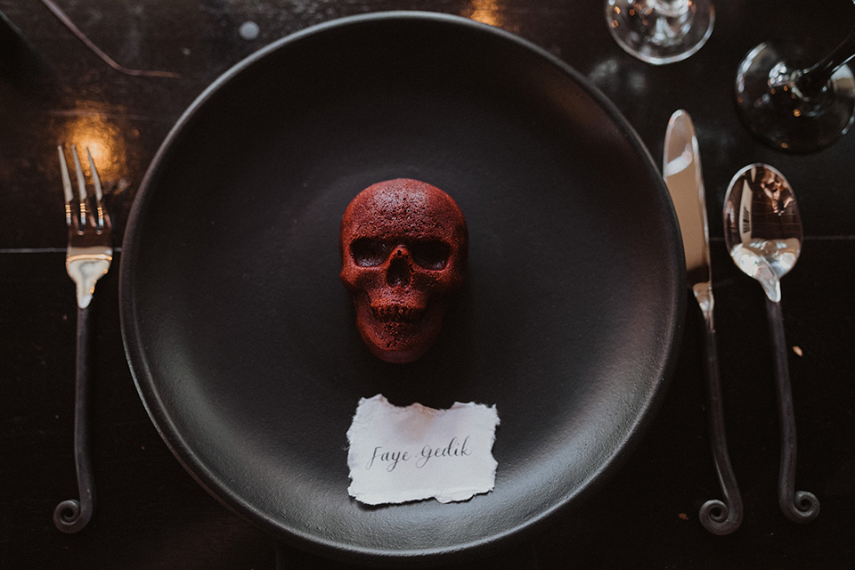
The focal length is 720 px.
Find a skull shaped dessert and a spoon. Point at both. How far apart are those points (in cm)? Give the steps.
Skull shaped dessert: at (402, 264), depth: about 33.9 cm
Spoon: at (769, 263), depth: about 37.4 cm
Gap in the image plane: about 19.1 cm
Depth gap = 37.4 - 33.9 = 3.5 cm
Straight-line distance = sqrt(gap in the image plane^2 + depth gap^2) = sqrt(19.1^2 + 3.5^2) = 19.4 cm
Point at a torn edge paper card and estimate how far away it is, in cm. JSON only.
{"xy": [420, 452], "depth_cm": 35.4}
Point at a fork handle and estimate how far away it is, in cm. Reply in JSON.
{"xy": [85, 487], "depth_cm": 35.4}
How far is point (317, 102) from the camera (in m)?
0.378
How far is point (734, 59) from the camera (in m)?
0.401
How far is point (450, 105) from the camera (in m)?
0.382
